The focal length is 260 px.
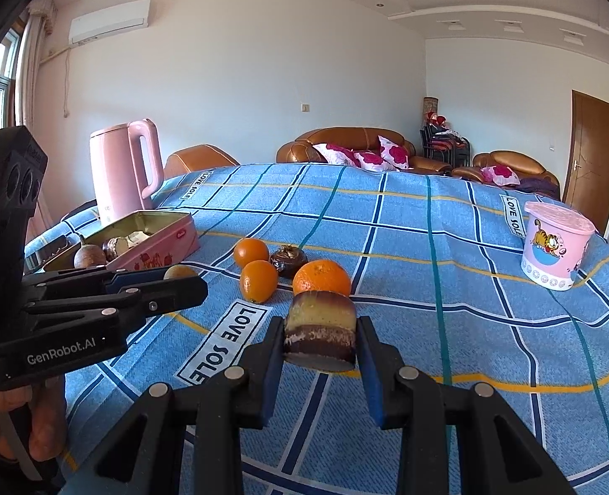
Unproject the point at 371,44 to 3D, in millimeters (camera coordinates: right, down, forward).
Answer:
(883, -2859, 2669)

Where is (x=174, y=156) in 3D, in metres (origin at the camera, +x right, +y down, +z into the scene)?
(-0.767, -0.535, 1.308)

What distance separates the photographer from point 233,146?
235.1 centimetres

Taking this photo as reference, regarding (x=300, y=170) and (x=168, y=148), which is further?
(x=168, y=148)

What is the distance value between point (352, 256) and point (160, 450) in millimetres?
261

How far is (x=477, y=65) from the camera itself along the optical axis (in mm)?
2583

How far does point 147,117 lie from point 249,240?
2.33 metres

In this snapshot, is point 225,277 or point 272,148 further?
point 272,148

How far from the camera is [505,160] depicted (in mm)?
2568

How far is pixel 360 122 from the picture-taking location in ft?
10.09

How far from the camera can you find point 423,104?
3.63 m

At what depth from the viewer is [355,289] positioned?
227 millimetres

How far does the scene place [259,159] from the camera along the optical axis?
100.78 inches

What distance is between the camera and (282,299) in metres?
0.22

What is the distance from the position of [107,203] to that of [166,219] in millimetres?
239

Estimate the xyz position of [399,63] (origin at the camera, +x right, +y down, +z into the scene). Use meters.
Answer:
(1.410, -2.865, 3.030)

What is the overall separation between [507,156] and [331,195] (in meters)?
3.66

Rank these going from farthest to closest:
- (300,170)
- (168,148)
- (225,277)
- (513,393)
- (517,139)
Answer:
(517,139) → (168,148) → (300,170) → (225,277) → (513,393)

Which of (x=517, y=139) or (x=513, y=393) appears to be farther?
(x=517, y=139)

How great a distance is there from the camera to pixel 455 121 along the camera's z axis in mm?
3309

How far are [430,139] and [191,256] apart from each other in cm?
403.2

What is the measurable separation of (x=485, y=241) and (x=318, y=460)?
1.118 feet

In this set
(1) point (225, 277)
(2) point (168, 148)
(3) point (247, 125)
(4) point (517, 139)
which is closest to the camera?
(1) point (225, 277)
